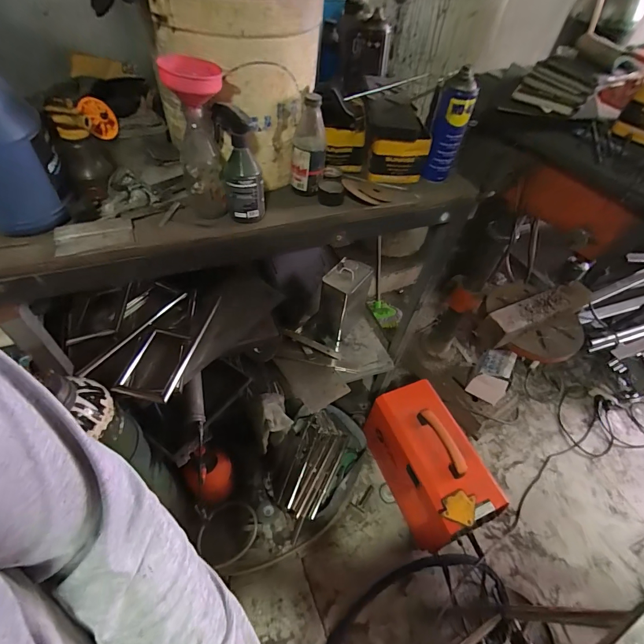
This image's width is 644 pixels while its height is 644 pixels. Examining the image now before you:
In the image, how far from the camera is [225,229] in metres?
0.644

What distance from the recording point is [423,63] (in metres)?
1.362

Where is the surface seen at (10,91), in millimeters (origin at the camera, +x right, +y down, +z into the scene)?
(-423, -314, 504)

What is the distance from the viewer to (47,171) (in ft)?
1.793

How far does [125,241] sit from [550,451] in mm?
1732

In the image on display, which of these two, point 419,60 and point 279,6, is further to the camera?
point 419,60

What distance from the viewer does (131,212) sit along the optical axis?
2.070 feet

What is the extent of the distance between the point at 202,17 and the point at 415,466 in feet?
3.683

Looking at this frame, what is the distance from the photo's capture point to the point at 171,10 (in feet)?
1.617

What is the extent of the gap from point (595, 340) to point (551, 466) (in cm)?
65.8

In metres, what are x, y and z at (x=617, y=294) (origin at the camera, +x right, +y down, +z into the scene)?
(1.590, -0.148, 1.996)

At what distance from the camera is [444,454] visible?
1.093 m

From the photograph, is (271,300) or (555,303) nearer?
(271,300)

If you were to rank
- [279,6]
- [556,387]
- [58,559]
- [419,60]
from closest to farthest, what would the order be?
[58,559], [279,6], [419,60], [556,387]

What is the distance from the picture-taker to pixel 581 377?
1.869 metres

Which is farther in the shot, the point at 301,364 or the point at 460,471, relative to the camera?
the point at 301,364

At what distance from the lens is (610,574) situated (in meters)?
1.279

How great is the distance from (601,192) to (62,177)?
1.136 meters

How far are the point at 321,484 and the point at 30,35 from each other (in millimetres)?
1274

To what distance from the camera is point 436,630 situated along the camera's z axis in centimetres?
109.3

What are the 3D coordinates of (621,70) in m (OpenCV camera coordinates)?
(0.642, -0.538, 0.795)

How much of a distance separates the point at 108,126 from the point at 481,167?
1007mm

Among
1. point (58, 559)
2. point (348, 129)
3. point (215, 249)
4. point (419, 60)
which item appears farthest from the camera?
point (419, 60)
